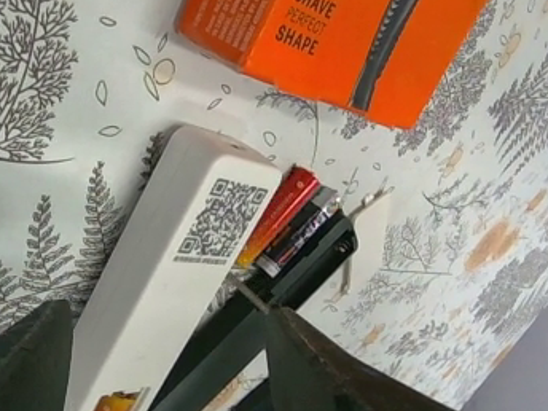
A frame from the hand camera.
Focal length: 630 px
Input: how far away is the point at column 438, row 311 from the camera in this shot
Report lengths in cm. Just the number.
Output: 48.5
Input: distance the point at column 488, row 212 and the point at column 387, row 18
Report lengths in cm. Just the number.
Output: 26.7
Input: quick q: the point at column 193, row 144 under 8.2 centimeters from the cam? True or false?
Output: False
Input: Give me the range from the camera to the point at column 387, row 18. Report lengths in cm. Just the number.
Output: 18.9
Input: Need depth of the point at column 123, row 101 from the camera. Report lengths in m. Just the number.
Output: 0.162
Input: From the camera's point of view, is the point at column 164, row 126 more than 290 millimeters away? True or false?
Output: False
